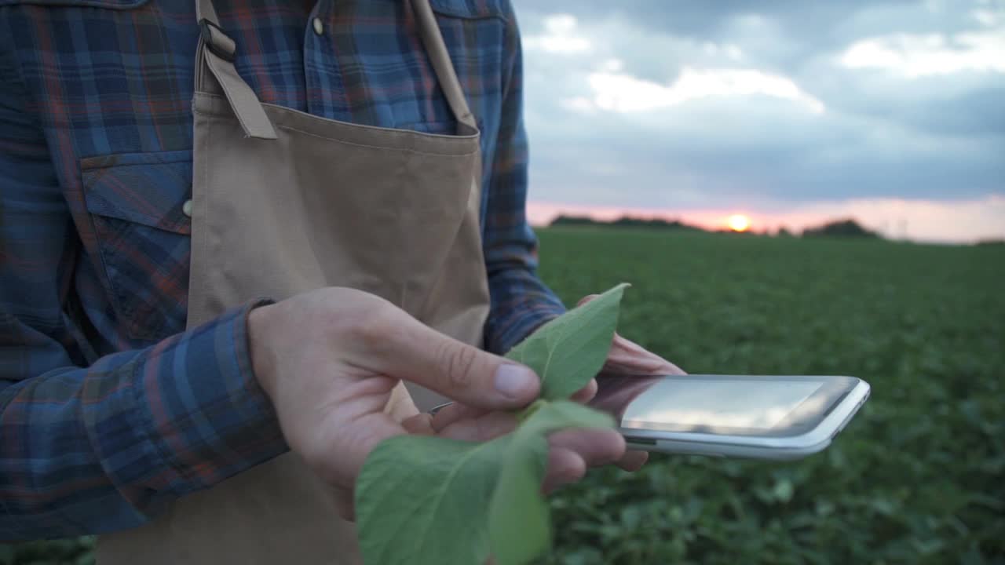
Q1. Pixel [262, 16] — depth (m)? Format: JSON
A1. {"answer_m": 0.694}

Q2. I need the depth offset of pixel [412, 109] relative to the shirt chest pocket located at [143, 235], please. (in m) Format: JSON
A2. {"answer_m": 0.131}

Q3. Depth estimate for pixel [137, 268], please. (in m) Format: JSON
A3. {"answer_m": 0.644}

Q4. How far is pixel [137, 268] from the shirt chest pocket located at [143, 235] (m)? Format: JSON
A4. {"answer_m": 0.024}

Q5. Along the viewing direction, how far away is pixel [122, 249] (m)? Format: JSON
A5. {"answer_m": 0.640}

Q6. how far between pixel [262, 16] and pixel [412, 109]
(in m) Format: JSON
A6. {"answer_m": 0.141}

